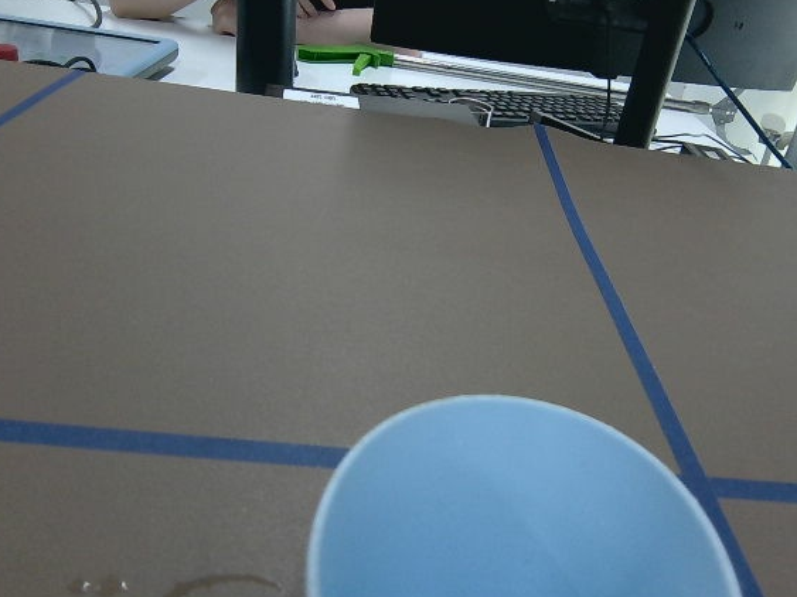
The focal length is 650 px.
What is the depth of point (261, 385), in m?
0.265
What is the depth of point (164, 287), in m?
0.312
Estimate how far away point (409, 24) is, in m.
0.656
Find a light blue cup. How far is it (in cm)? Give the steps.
Location: (574, 504)
Edges: (322, 500), (694, 500)
Apparent size = 694 - 322 = 372 px
True size ≈ 9.9 cm
Distance from the camera = focal length × true size / apparent size = 650 × 9.9 / 372 = 17.3 cm
